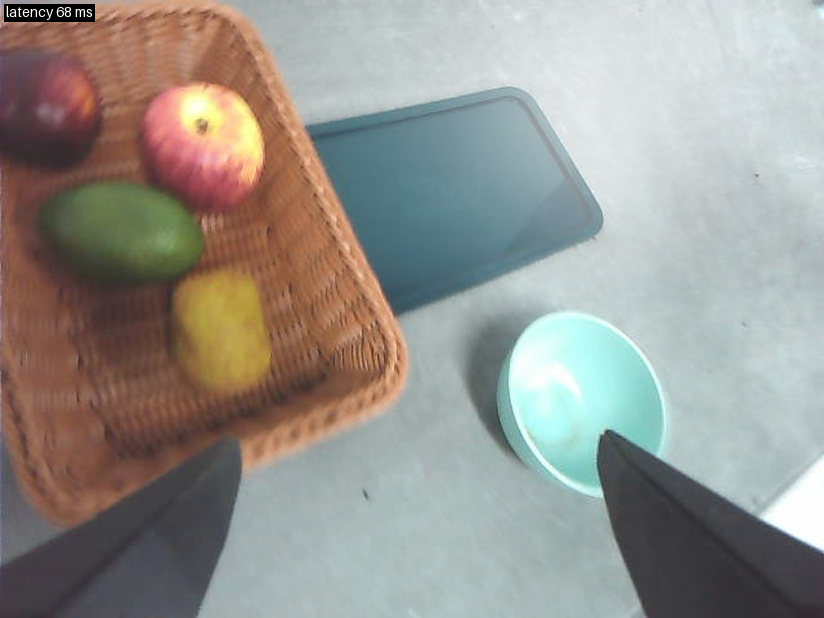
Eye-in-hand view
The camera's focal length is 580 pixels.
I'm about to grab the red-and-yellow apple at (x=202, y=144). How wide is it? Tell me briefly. It measures about 0.068 m.
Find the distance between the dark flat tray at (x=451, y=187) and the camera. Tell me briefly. 0.481 m.
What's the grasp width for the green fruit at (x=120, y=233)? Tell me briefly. My estimate is 0.055 m.
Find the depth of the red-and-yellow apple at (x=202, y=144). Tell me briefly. It's roughly 0.335 m from the lens.
